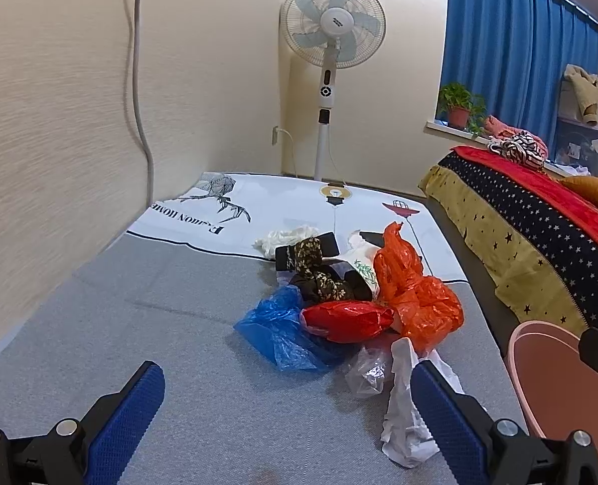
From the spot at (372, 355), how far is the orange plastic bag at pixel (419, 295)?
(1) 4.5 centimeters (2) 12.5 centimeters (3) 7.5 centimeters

(3)

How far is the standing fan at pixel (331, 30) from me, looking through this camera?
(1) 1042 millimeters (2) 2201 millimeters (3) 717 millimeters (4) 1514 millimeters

(1)

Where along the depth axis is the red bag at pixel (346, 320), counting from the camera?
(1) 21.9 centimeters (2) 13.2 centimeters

(1)

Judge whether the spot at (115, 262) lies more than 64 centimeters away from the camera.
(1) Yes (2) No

(2)

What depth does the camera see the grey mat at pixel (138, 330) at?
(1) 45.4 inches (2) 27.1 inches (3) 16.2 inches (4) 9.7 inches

(4)

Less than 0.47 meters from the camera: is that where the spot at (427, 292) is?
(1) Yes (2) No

(1)

